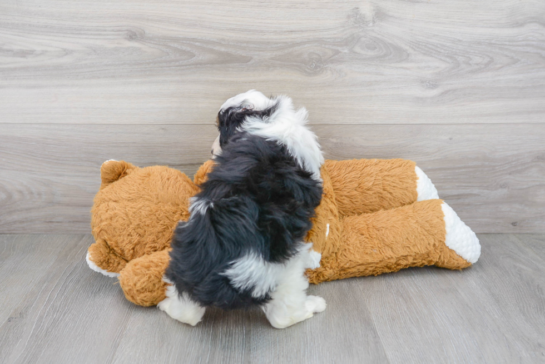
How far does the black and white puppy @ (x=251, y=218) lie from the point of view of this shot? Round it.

Roughly 0.58 meters

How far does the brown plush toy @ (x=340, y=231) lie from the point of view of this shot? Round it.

Roughly 0.72 meters

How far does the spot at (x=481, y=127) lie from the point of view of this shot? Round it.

Roughly 0.81 meters

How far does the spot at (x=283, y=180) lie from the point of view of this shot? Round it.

Roughly 0.60 meters

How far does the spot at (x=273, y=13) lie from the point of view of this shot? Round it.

Roughly 0.75 meters

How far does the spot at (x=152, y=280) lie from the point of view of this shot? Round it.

Roughly 0.65 meters

